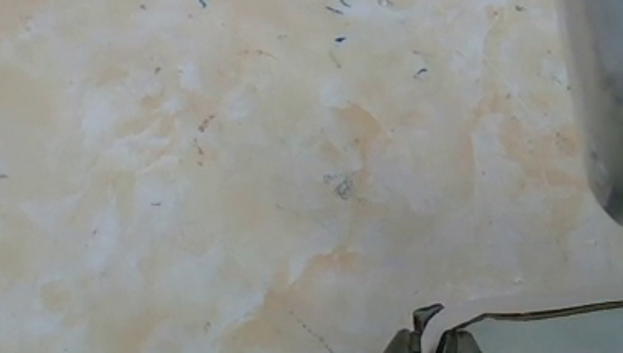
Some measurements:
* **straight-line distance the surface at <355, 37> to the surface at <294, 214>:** 3.1 inches.
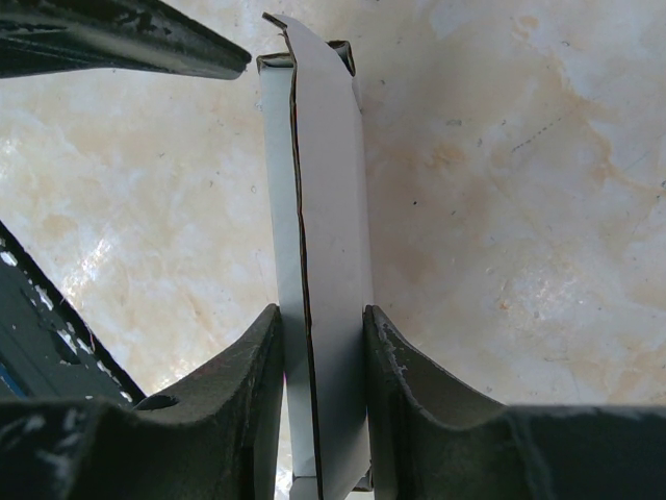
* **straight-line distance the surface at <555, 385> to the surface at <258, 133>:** 6.9 inches.
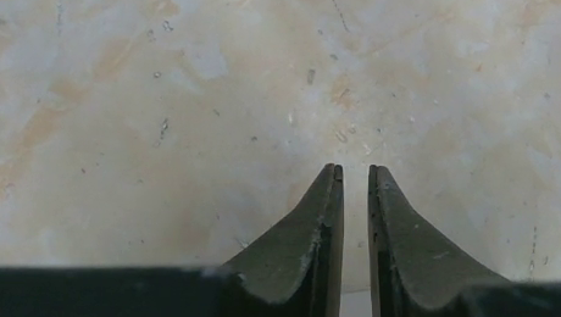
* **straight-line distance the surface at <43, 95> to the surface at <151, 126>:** 1.5 inches.
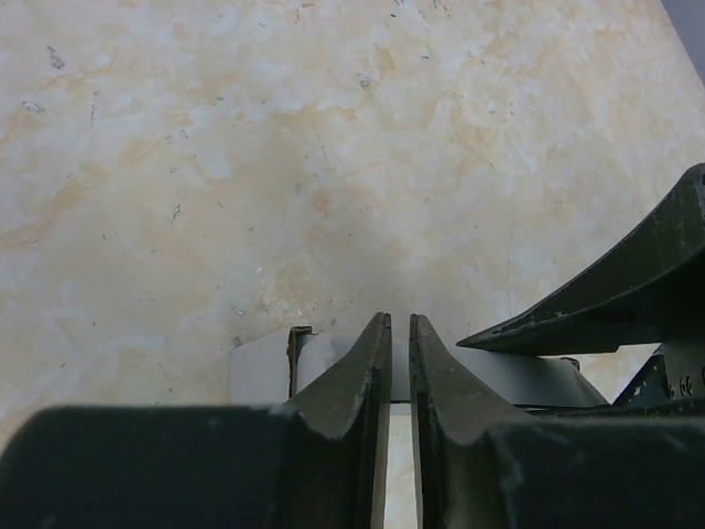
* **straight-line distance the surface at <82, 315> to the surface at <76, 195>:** 2.0 inches.
